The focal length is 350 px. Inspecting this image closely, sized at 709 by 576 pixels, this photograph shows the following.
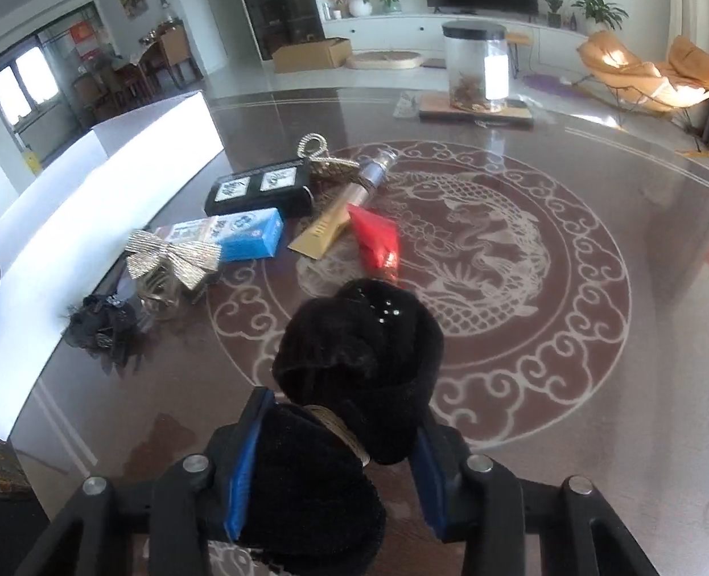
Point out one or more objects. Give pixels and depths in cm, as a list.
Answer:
- worktop [584,428]: 15.8 cm

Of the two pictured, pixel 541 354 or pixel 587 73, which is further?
pixel 587 73

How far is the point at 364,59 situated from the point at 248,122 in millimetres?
2411

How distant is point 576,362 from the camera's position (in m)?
0.18

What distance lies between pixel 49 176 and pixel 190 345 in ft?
1.60

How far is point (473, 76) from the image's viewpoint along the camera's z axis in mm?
378

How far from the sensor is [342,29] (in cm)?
246.4

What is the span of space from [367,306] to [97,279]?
0.33 meters

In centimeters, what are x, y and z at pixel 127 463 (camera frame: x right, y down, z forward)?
(-15.5, 11.9, 18.1)

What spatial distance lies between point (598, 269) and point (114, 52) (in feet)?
21.04

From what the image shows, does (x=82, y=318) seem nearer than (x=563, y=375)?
No

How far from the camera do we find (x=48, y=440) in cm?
19.3

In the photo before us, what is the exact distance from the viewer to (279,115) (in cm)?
51.7

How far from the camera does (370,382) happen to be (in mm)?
97

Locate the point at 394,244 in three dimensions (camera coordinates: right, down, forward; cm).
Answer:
(2.8, -3.1, 24.5)

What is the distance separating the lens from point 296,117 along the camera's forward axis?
49.5 cm

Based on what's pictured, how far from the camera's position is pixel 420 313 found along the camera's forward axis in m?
0.11
